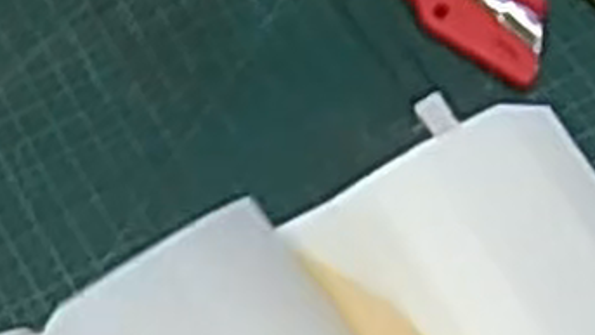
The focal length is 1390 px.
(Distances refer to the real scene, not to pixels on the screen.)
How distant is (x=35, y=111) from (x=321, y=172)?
0.316 ft

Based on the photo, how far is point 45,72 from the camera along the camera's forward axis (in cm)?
46.4

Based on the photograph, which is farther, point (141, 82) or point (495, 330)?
point (141, 82)

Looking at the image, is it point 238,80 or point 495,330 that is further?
point 238,80

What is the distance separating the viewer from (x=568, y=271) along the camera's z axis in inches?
16.19

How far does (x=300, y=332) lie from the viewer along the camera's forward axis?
14.20 inches

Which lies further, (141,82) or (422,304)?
(141,82)

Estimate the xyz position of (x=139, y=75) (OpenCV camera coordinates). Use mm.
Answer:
(-53, -31, 463)

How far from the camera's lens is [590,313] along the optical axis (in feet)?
1.332

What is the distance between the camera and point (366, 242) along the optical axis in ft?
1.373

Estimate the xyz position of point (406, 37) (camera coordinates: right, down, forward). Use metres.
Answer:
(0.037, -0.044, 0.469)

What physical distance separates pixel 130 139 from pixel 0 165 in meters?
0.043

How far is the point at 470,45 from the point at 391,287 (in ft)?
0.314

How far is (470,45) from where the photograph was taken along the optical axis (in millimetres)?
463

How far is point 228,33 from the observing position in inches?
18.55

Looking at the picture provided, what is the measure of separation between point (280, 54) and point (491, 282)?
0.367 feet

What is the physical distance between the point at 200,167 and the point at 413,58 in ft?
0.265

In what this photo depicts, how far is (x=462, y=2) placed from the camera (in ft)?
1.528

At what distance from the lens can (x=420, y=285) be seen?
0.412 metres

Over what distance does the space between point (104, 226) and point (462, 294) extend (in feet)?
0.379

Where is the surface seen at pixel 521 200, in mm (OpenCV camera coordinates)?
(68, 10, 421)
